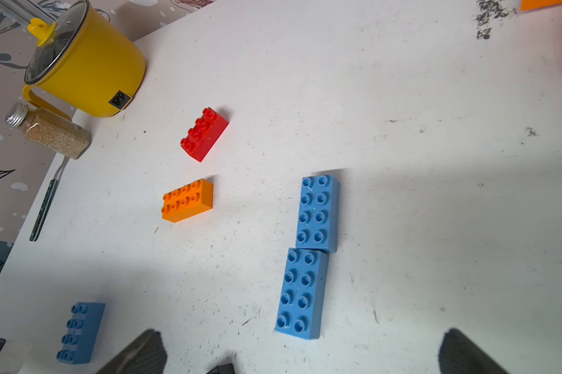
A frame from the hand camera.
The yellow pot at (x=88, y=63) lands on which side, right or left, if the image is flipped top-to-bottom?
left
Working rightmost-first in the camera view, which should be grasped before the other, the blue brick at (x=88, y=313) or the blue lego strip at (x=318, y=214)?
the blue lego strip
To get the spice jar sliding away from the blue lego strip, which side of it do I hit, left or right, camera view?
right
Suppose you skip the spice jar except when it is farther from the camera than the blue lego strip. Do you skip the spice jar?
no
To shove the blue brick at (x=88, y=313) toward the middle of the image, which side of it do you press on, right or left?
left
